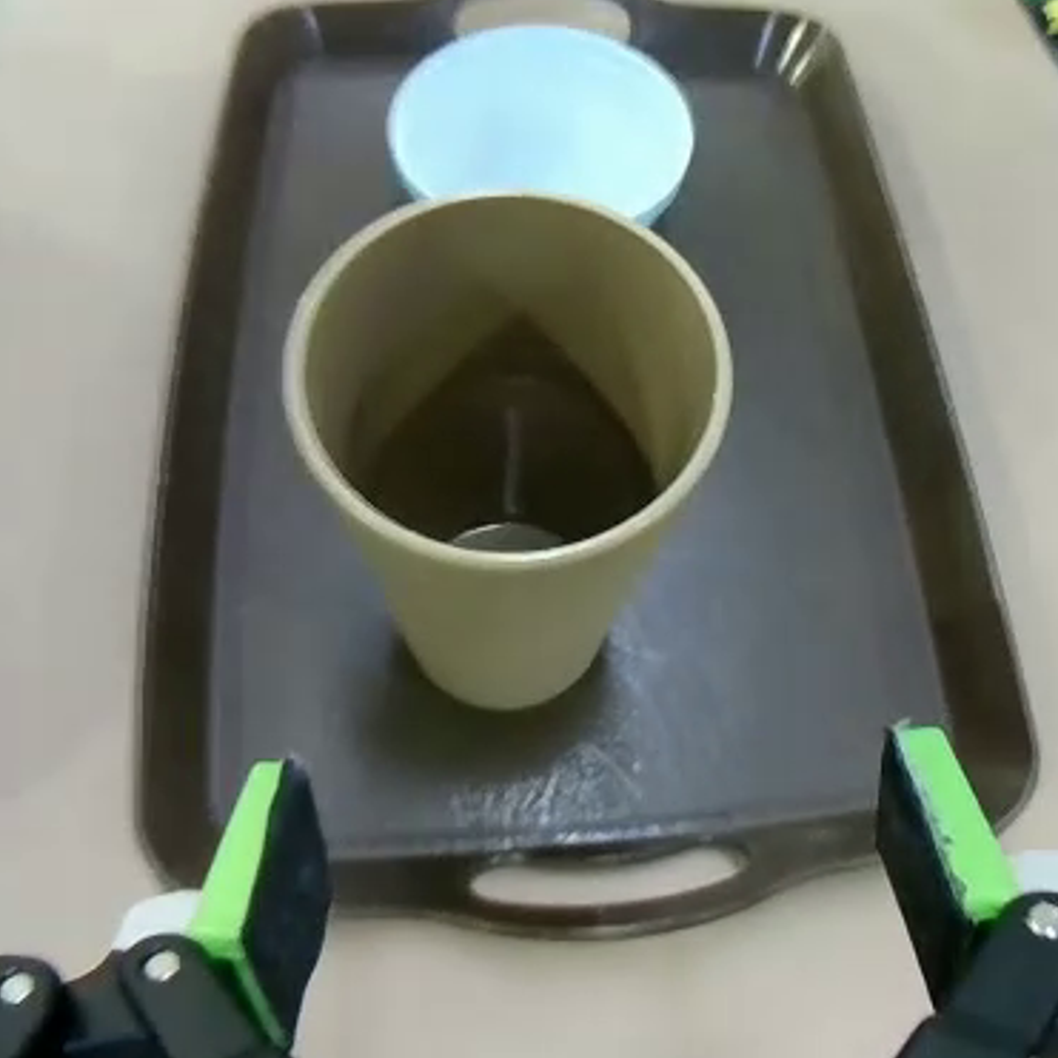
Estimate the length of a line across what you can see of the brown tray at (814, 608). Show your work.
Actual size ≈ 28.4 cm
Edge pixels: (163, 450), (959, 450)
Apparent size = 959 − 163 = 796 px
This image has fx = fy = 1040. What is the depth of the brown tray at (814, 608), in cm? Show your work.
Distance = focal length × actual size ÷ apparent size = 1040 × 28.4 ÷ 796 = 37.1 cm
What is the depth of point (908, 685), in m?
0.351
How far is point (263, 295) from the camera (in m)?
0.383
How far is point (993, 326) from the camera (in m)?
0.440
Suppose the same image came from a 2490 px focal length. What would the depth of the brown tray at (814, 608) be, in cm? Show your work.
Distance = focal length × actual size ÷ apparent size = 2490 × 28.4 ÷ 796 = 88.8 cm
